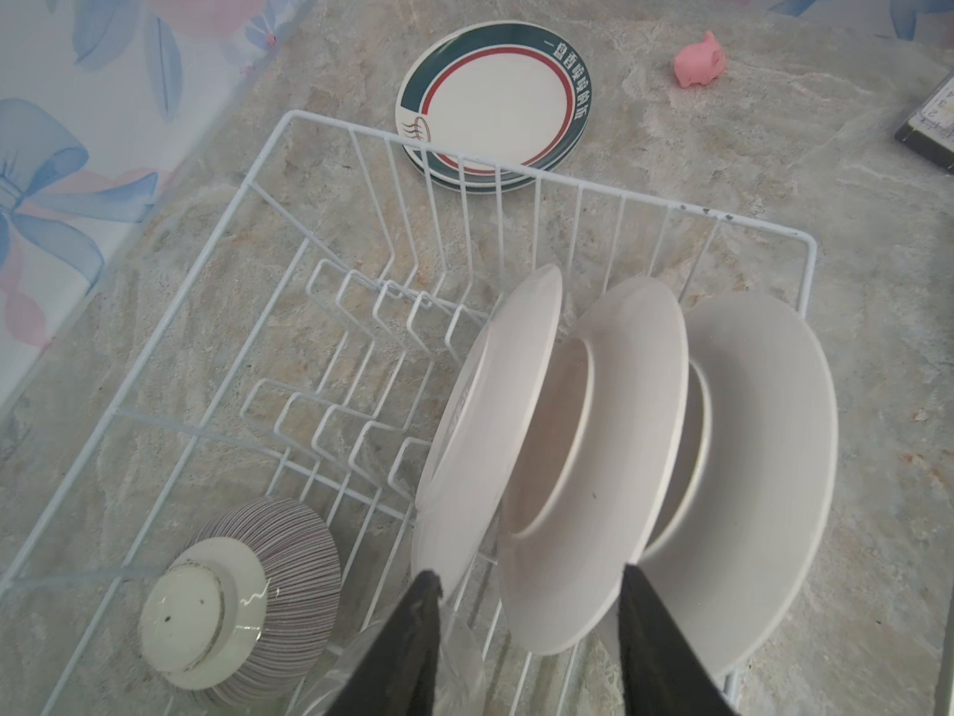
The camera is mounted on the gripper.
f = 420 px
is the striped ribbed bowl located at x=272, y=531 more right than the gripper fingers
no
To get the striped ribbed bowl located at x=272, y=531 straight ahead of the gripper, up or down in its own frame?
down
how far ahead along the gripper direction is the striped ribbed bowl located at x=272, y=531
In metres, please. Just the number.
0.12
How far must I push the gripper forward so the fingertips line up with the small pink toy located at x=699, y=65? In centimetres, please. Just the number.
38
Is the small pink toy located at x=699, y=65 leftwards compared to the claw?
no
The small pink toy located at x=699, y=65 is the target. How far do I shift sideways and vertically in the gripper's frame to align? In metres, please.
right 0.17 and up 0.14
